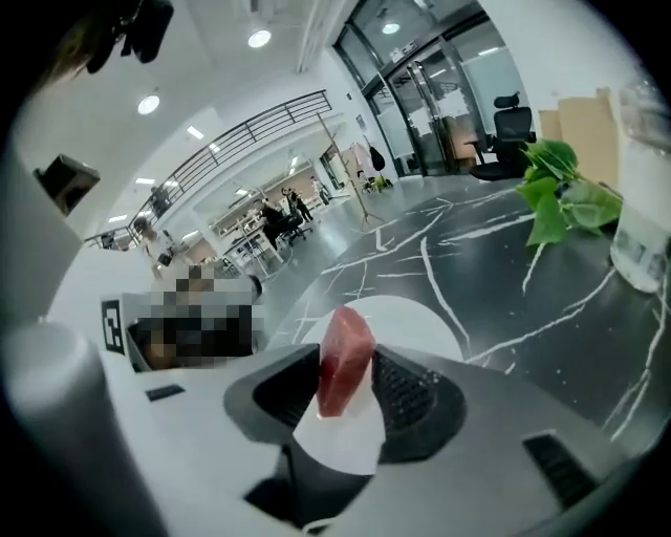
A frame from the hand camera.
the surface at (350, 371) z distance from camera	8.6 centimeters
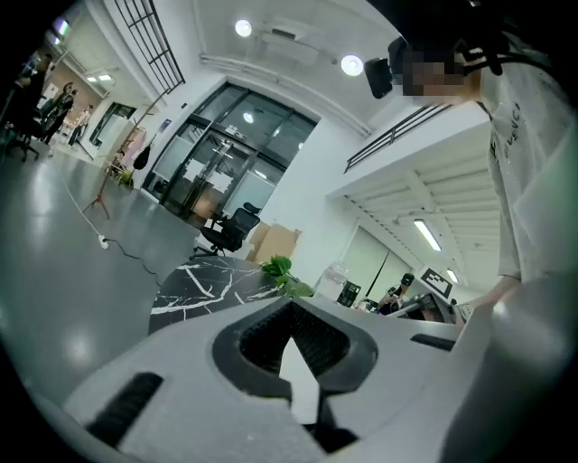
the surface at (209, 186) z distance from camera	312.5 centimeters
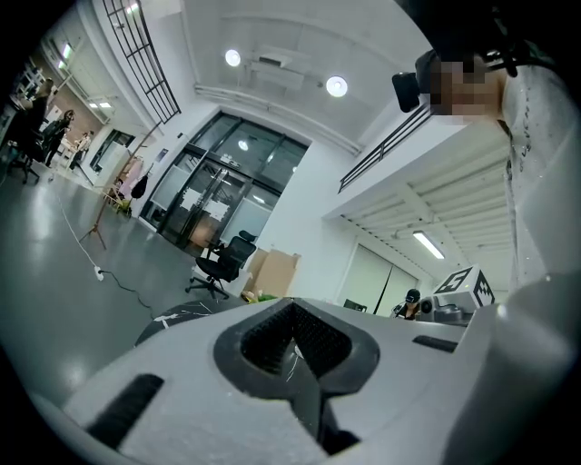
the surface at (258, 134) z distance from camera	372.3 centimeters
